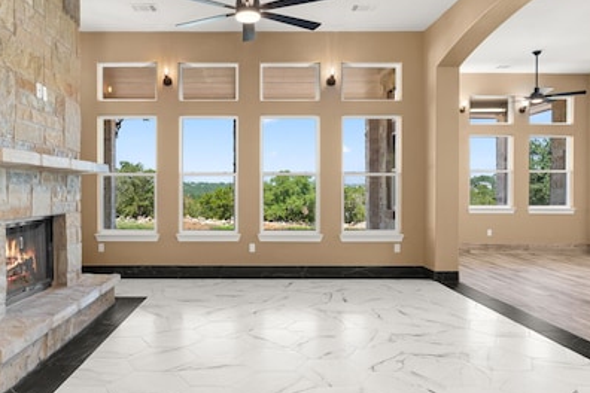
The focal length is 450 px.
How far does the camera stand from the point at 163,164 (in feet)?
20.6

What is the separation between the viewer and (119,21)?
5.75m

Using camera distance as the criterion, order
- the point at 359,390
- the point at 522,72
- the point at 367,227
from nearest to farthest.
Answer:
the point at 359,390, the point at 367,227, the point at 522,72

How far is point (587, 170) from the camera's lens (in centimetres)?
967

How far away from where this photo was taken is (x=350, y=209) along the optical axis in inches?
274

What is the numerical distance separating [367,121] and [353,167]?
0.82 meters

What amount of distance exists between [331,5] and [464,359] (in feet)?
13.6

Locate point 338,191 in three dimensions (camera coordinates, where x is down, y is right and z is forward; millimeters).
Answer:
(-81, 600, 6589)

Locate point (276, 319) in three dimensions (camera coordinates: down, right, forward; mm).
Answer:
(1213, -206, 4464)

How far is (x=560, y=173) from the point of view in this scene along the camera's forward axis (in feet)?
32.0

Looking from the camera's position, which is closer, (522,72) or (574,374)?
(574,374)

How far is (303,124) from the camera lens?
265 inches

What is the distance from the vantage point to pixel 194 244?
6.33 m

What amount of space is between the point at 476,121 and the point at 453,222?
12.6 ft

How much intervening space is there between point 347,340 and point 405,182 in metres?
3.34

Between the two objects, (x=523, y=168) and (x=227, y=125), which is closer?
(x=227, y=125)

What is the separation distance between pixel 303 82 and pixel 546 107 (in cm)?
491

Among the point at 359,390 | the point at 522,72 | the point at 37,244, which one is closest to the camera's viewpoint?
the point at 359,390

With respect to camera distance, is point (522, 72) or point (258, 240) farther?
point (522, 72)

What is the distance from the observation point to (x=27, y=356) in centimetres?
291

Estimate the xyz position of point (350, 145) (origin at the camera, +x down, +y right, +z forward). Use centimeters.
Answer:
(-78, 80, 687)

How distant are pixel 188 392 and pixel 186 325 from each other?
140 cm

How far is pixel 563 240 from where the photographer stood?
31.5ft
